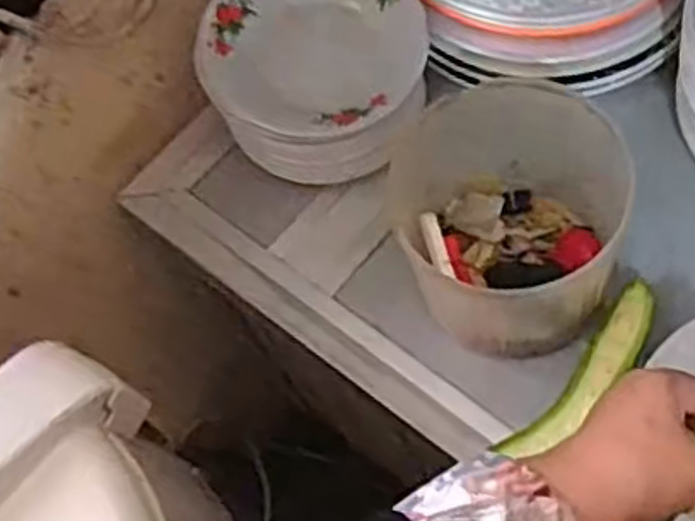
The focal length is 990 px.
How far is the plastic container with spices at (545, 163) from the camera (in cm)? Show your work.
Edges: (510, 81), (510, 359)
True span ~ 18.6 cm
Span in pixels = 359 - 81 = 278 px
Distance from the camera = focal length * true span / span in pixels = 990 * 18.6 / 278 = 66.2 cm
